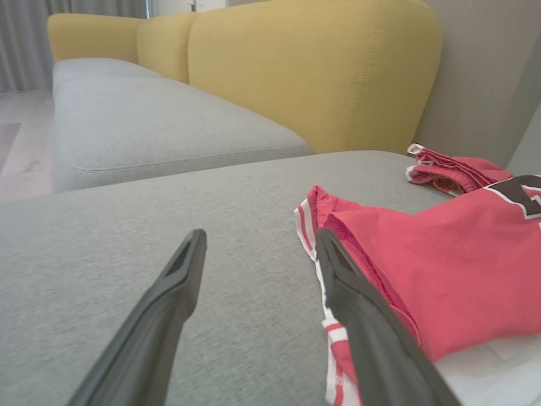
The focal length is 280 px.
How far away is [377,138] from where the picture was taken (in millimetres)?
726

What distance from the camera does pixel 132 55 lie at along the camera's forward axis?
217.9 centimetres

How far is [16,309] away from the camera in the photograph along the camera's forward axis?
0.146 m

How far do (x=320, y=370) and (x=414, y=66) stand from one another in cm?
74.3

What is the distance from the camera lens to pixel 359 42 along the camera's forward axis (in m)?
0.607

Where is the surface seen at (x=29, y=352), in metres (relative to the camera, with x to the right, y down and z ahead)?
(-0.122, 0.076, 0.127)

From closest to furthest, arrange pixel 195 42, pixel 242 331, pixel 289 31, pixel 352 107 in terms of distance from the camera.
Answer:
pixel 242 331, pixel 352 107, pixel 289 31, pixel 195 42

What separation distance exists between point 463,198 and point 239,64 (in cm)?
94.9

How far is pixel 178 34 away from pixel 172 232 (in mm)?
1512

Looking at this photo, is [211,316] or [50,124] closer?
[211,316]

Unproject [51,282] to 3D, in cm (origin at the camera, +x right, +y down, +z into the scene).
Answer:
(-14.1, 5.1, 16.6)

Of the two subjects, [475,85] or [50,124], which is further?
[50,124]

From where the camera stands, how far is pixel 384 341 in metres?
0.068

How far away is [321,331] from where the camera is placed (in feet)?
0.534

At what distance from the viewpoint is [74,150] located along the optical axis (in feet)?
1.584

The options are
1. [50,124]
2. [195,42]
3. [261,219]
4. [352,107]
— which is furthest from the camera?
[50,124]

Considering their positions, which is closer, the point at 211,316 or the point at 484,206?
the point at 211,316

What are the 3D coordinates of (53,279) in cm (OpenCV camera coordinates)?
(-14.1, 5.0, 16.8)

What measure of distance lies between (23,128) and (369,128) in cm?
190.5

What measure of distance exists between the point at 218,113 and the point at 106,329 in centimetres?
64.9

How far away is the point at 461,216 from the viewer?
0.195 metres

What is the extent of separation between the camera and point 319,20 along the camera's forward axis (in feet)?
2.216
